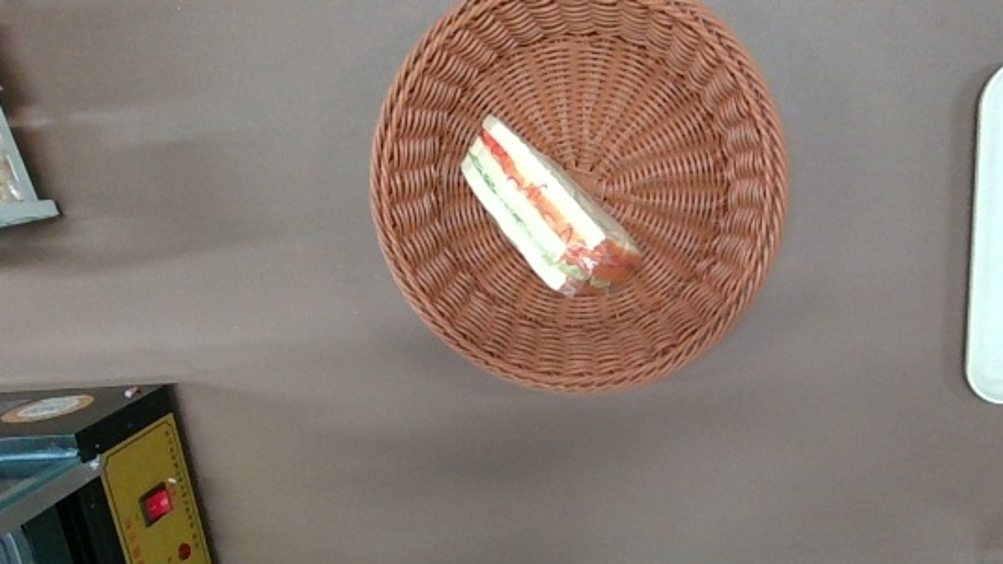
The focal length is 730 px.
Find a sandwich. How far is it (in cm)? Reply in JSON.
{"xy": [548, 208], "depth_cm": 46.5}
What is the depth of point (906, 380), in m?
0.593
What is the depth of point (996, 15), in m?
0.511
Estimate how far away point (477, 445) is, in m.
0.625
